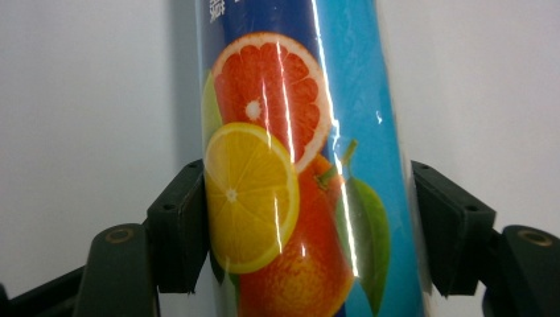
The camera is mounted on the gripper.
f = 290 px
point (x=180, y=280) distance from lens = 7 cm.
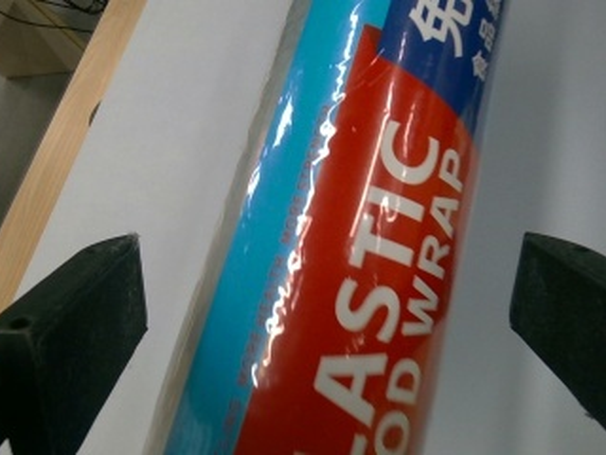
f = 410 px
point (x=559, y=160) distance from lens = 22 cm.
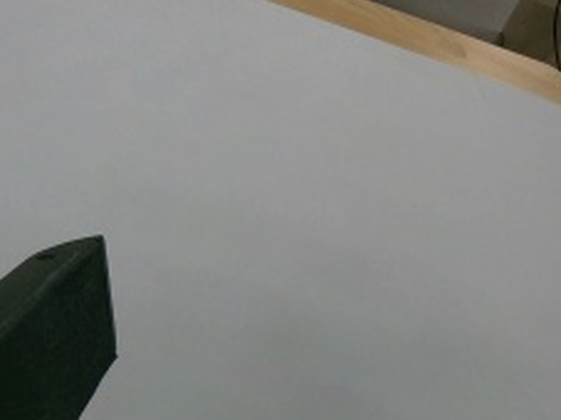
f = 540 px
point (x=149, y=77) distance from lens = 26 cm.
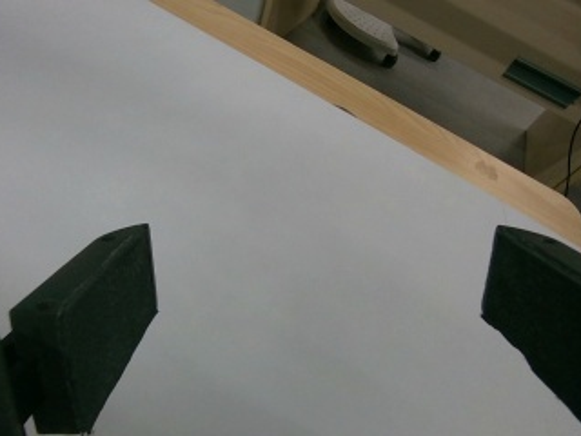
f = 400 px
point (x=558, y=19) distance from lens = 103 cm.
